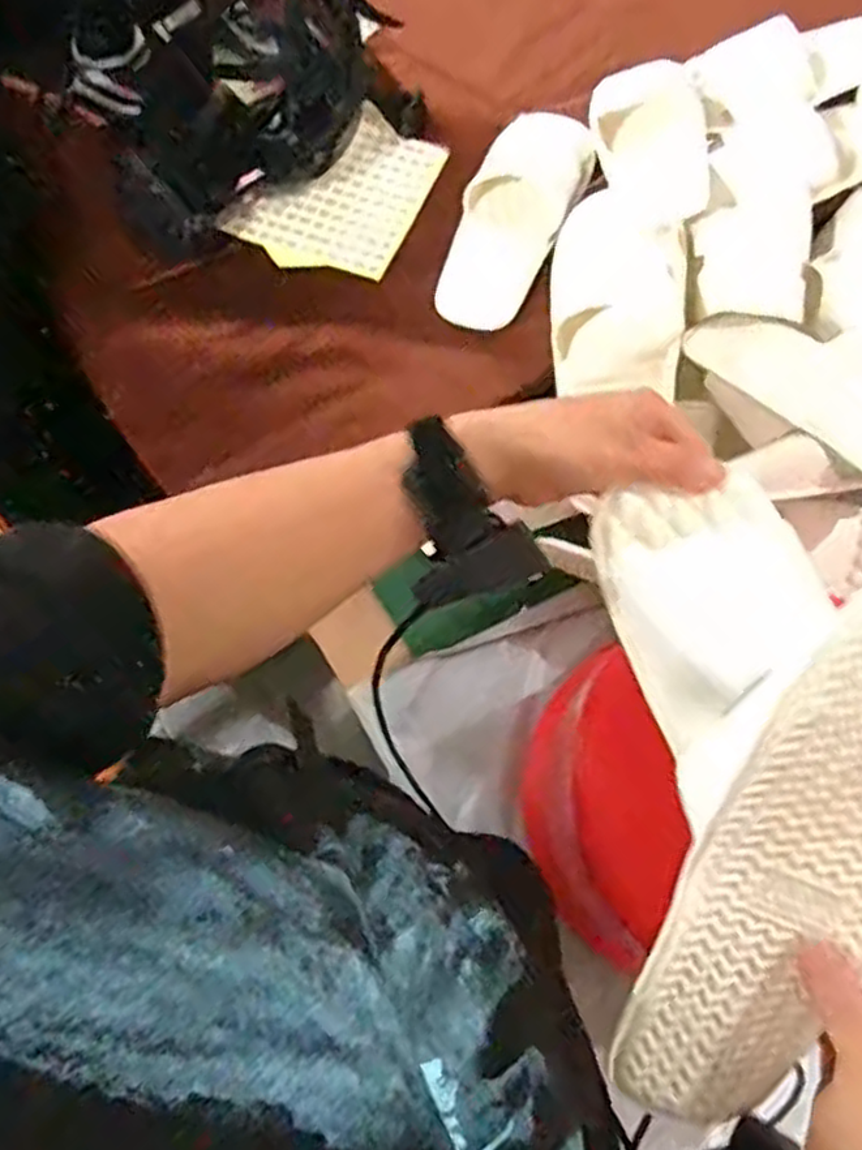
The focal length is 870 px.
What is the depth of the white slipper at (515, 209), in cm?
78.9
